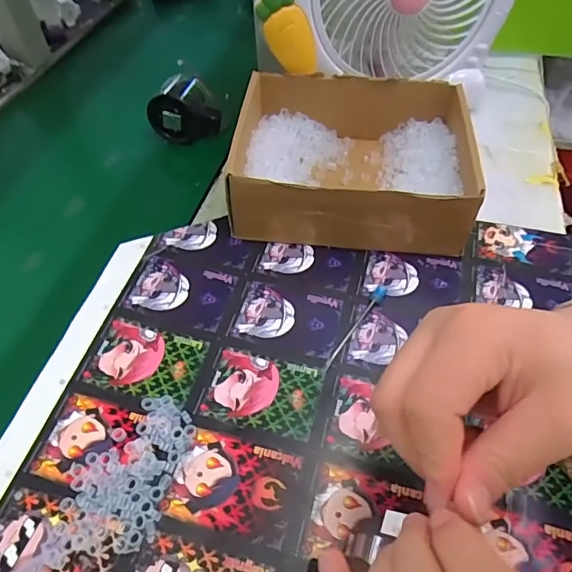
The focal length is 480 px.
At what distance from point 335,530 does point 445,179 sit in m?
0.301

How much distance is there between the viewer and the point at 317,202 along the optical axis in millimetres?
391

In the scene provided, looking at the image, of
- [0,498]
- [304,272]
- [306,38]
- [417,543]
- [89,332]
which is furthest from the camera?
[306,38]

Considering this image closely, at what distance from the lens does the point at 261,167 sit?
0.456 metres

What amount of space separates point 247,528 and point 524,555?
0.163 m

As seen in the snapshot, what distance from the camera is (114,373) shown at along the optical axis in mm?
360

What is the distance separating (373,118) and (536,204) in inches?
7.22

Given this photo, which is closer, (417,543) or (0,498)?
(417,543)

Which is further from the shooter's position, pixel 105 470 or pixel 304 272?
pixel 304 272

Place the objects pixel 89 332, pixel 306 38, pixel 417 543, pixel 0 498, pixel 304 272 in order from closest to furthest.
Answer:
pixel 417 543
pixel 0 498
pixel 89 332
pixel 304 272
pixel 306 38

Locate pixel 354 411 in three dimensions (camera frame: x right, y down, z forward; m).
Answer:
(0.048, 0.088, 0.337)

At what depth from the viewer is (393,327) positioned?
0.384 meters

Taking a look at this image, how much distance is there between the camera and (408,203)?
1.263 feet

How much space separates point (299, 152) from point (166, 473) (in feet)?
1.080

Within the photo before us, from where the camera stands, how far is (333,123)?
0.520 metres

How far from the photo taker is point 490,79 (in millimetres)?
590

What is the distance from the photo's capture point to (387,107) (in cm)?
49.6

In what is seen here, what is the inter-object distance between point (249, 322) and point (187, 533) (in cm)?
15.7

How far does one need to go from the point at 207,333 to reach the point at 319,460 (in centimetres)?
13.0

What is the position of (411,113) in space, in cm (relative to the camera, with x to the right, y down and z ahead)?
(12.9, -17.9, 49.8)

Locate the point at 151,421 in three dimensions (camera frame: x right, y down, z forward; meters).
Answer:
(-0.093, 0.093, 0.334)

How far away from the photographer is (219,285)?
0.410 m

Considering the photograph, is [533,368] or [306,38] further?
[306,38]
